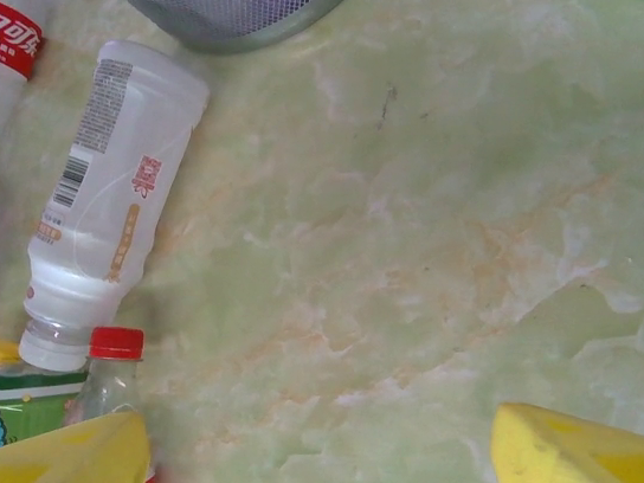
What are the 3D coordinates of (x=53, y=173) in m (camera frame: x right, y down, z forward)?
(-0.220, -0.056, 0.371)

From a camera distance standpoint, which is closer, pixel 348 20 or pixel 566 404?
pixel 566 404

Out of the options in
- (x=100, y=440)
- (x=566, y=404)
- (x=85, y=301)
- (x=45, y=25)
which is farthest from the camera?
(x=45, y=25)

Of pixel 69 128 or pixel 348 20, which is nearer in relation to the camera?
pixel 348 20

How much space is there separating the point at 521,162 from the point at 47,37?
41.6cm

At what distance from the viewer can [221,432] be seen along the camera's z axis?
264 mm

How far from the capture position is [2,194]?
1.297ft

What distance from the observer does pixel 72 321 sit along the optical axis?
0.267 meters

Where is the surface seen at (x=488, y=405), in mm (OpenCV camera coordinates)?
(76, 75, 210)

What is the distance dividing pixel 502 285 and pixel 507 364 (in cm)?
3.6

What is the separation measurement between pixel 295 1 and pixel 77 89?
22.0 cm

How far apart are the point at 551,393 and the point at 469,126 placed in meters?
0.132

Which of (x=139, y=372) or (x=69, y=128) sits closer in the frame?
(x=139, y=372)

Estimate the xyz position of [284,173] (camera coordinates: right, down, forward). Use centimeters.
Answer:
(-2.3, -4.1, 27.7)

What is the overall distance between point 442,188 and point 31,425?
10.63 inches

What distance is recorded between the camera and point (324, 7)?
10.89 inches

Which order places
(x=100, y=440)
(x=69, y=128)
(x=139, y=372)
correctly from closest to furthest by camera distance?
(x=100, y=440) < (x=139, y=372) < (x=69, y=128)

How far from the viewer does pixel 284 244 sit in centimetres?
26.9

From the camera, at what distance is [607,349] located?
19.5 centimetres

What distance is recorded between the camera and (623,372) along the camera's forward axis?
0.191 m

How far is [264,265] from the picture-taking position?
0.892ft

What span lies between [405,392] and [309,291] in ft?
0.241

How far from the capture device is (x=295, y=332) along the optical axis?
0.256 metres
